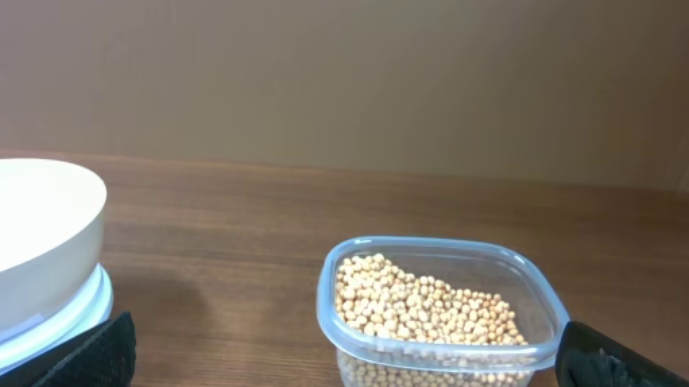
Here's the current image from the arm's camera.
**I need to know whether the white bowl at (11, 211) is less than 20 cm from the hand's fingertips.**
nope

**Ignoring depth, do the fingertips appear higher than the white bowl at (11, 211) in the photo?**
nope

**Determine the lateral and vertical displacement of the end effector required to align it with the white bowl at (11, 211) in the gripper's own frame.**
left by 27.0 cm, down by 9.4 cm

